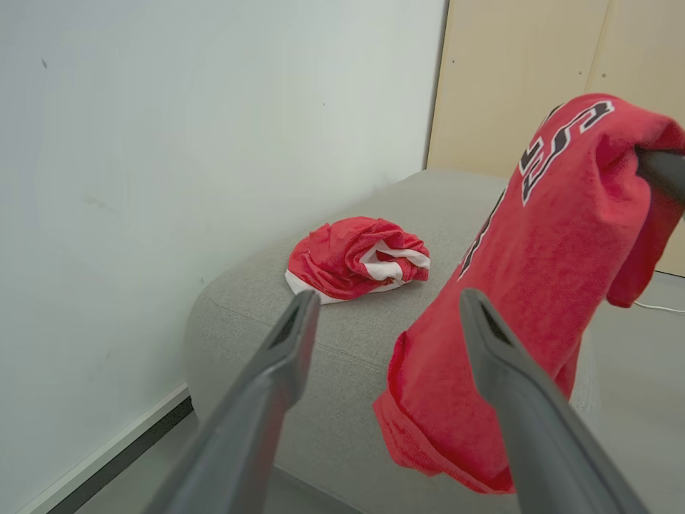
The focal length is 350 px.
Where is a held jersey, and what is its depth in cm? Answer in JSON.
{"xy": [551, 243], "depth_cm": 18.2}
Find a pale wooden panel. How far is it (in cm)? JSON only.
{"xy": [529, 65], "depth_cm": 133.8}
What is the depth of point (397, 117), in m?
1.26
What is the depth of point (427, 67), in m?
1.40
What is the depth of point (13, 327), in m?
0.40
